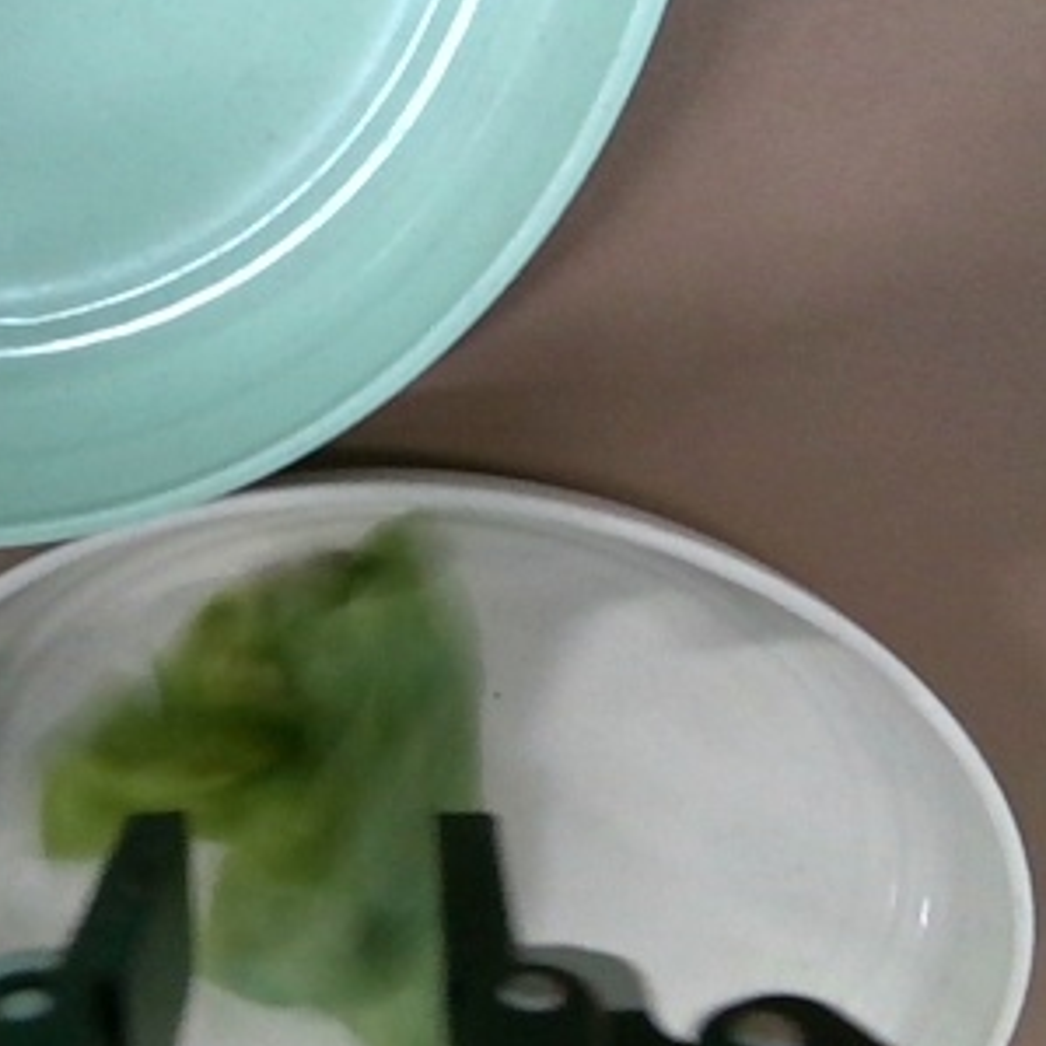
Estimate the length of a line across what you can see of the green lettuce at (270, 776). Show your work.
Real size: about 6.6 cm
Endpoints: (55, 747), (478, 804)
Size in pixels = sqrt((478 - 55)^2 + (804 - 747)^2) = 427 px
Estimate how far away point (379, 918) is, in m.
0.192
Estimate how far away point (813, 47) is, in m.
0.164
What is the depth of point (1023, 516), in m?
0.194
